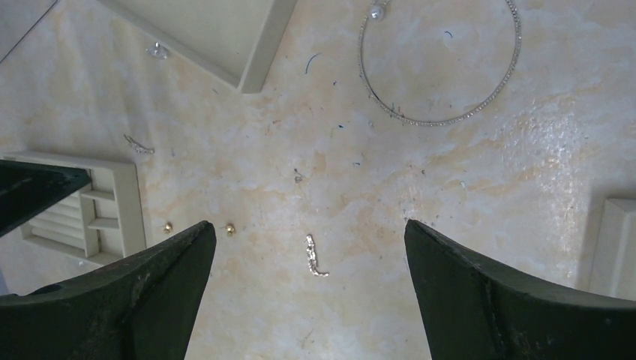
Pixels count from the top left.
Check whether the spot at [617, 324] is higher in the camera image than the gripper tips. no
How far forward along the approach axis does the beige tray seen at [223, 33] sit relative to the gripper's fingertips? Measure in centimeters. around 21.4cm
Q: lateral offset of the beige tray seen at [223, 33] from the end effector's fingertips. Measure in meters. 0.082m left
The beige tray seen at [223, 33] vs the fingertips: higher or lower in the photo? higher
